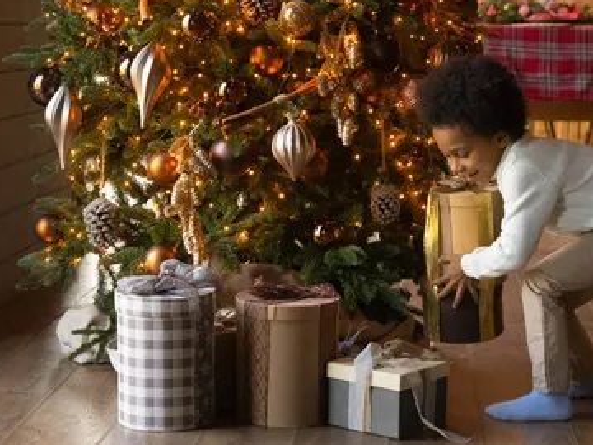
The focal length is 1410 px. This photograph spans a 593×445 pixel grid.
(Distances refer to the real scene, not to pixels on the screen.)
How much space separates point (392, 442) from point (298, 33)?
3.42ft

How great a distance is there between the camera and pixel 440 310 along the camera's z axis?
3.42 metres

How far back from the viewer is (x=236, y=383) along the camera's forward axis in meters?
3.29

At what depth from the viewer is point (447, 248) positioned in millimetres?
3437

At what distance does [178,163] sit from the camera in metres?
3.55

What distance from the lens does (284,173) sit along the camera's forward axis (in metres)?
3.67

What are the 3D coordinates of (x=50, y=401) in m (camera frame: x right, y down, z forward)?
(-0.60, 0.43, 3.44)

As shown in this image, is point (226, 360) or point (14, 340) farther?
point (14, 340)

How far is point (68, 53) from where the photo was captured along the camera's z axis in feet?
12.0

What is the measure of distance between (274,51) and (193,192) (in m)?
0.41

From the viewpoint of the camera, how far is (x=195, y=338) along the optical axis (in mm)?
3143

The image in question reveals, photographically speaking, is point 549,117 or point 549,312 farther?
point 549,117

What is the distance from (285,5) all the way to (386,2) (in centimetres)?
29

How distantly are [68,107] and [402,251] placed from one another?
96 cm

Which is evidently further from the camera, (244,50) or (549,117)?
(549,117)

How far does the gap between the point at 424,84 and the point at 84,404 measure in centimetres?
113

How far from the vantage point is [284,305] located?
124 inches

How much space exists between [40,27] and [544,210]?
245cm

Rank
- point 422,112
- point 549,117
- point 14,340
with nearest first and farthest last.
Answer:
point 422,112, point 14,340, point 549,117

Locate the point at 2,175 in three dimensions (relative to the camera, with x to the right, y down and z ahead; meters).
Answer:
(-0.96, -0.15, 4.60)

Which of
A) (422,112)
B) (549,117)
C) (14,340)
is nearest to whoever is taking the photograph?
(422,112)

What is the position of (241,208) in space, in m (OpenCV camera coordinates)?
(-0.15, -0.04, 3.73)

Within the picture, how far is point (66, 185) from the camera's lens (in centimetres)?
535
